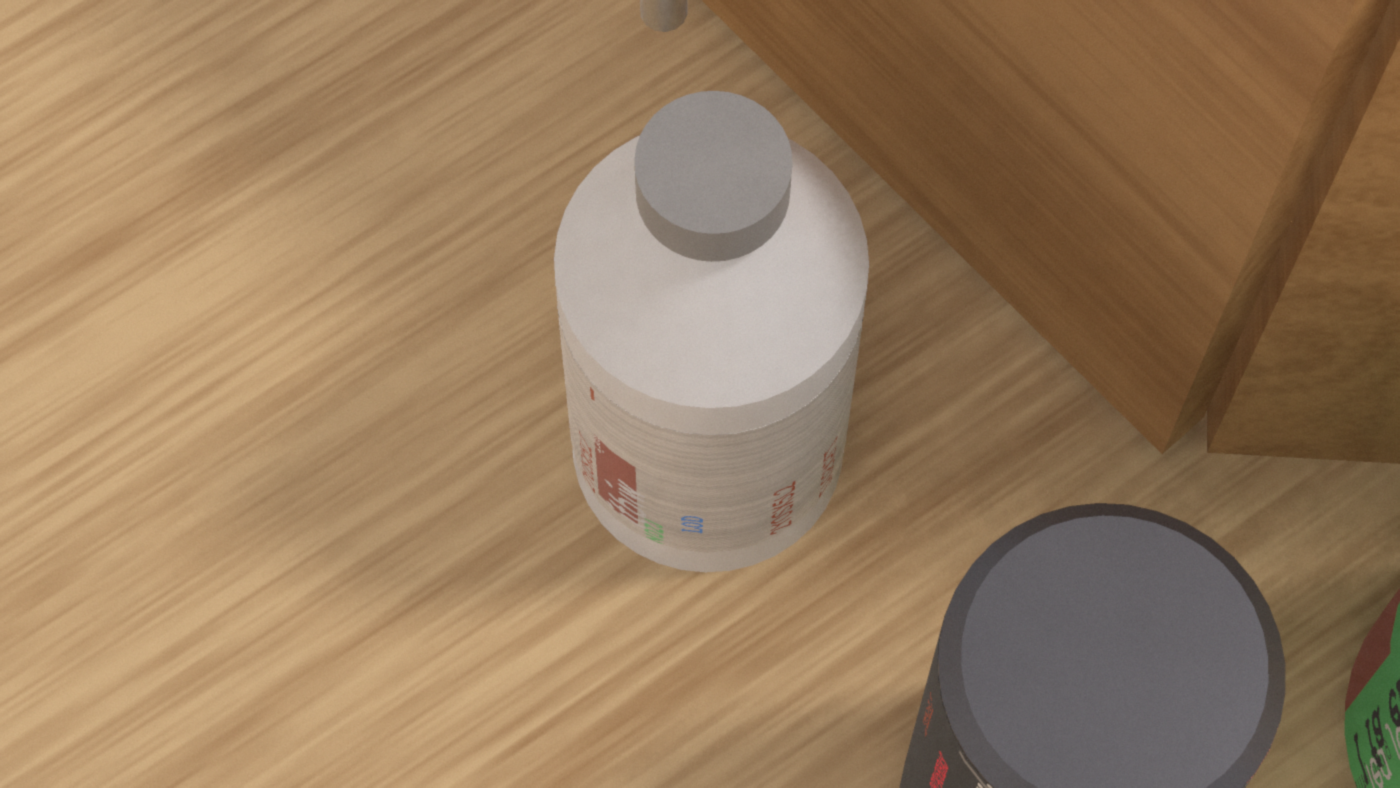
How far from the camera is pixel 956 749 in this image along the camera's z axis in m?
0.570

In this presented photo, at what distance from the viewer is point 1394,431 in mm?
693

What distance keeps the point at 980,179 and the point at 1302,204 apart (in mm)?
100

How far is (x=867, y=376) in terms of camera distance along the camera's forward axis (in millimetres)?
719

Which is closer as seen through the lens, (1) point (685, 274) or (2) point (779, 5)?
(1) point (685, 274)

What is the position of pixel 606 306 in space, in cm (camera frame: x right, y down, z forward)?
(-1.9, -1.7, 59.9)

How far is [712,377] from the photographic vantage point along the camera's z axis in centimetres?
59.8

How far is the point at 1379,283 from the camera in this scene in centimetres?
61.6

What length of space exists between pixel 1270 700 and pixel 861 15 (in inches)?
7.67

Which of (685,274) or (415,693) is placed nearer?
(685,274)

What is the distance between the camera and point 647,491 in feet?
2.158

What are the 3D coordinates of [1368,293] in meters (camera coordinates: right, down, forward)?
(0.138, -0.021, 0.621)

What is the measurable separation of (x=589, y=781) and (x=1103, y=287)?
0.161 metres

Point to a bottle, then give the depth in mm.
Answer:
[710, 334], 591 mm

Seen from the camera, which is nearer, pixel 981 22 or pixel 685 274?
pixel 685 274

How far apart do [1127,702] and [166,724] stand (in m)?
0.237

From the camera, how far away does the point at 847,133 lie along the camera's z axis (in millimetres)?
734

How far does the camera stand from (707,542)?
26.79 inches
